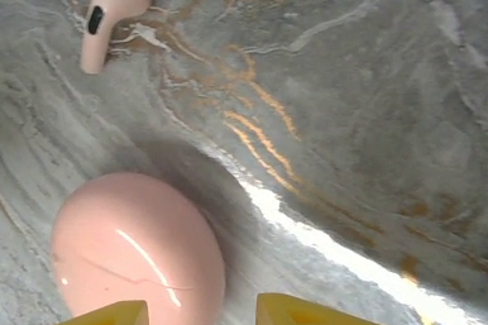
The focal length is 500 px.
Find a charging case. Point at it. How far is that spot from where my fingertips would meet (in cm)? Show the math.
Where the fingertips would meet: pixel (201, 319), depth: about 9.3 cm
Charging case: pixel (138, 258), depth: about 11.2 cm
Forward = object depth - fingertip depth = 11.2 - 9.3 = 1.9 cm
Right of the fingertips: about -1.4 cm
Down from the fingertips: about -0.7 cm
Straight-line distance = sqrt(forward^2 + right^2 + down^2) = sqrt(1.9^2 + (-1.4)^2 + (-0.7)^2) = 2.5 cm
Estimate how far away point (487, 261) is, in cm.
9.5
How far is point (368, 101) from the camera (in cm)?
9.9
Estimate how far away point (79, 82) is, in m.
0.14
